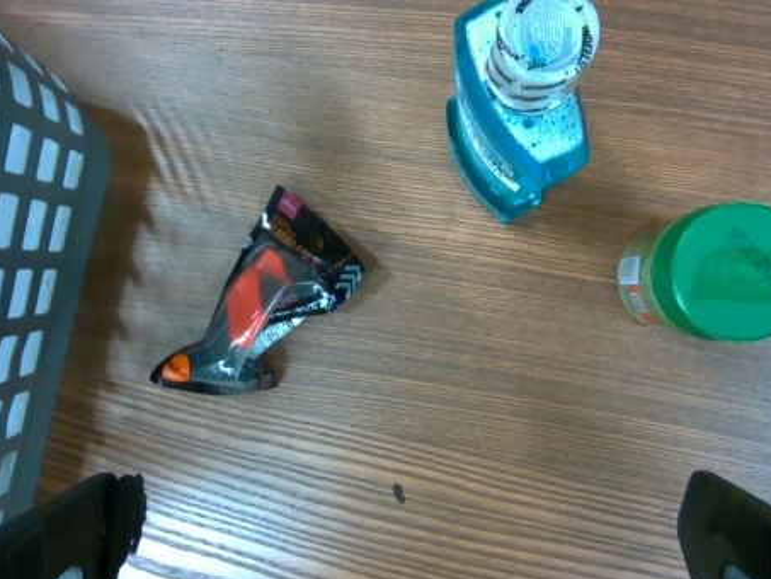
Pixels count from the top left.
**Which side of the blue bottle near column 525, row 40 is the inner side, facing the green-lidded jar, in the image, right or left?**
right

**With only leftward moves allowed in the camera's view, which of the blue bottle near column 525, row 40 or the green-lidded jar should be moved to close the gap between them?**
the green-lidded jar

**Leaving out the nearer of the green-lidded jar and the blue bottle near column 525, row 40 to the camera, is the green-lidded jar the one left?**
yes

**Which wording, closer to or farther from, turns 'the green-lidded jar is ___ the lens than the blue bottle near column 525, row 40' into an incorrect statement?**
closer to

